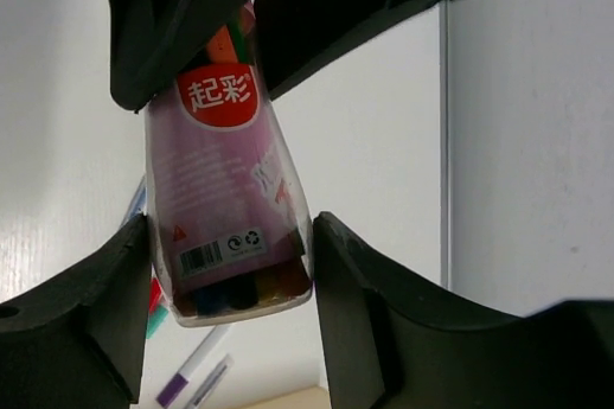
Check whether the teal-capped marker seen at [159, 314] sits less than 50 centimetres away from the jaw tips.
yep
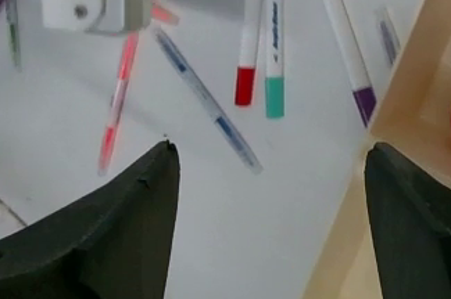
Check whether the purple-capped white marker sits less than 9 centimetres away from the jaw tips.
nope
